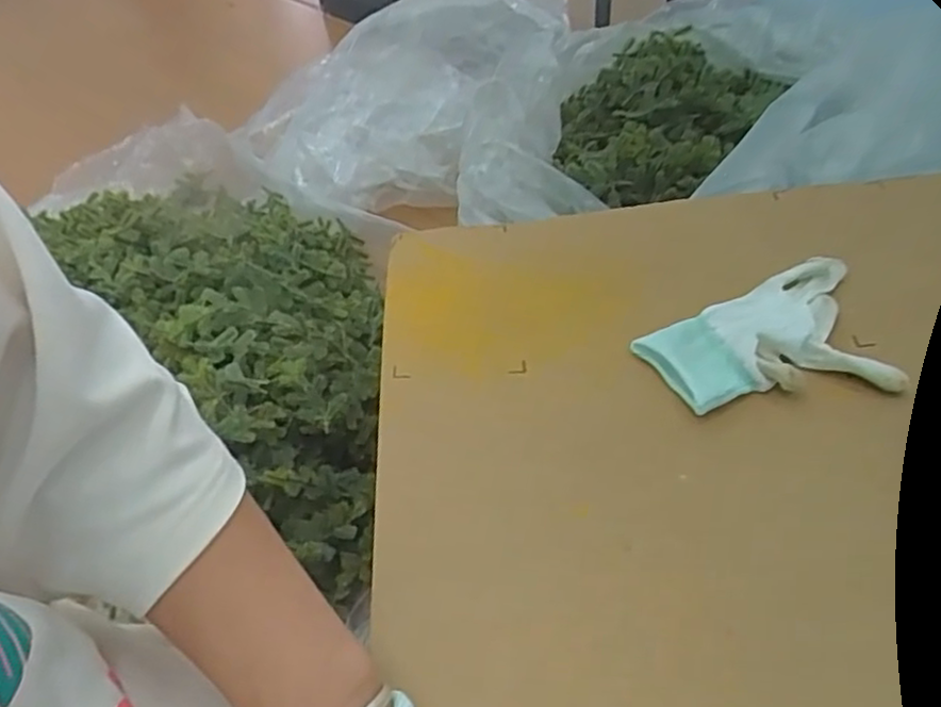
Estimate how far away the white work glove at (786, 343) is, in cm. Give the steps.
Edges: (637, 357), (844, 262)
Actual size ≈ 15.8 cm
Size in the image = sqrt((844 - 637)^2 + (357 - 262)^2) = 228 px
Focal length ≈ 720 px
Distance from the camera = focal length * actual size / size in the image = 720 * 15.8 / 228 = 49.9 cm
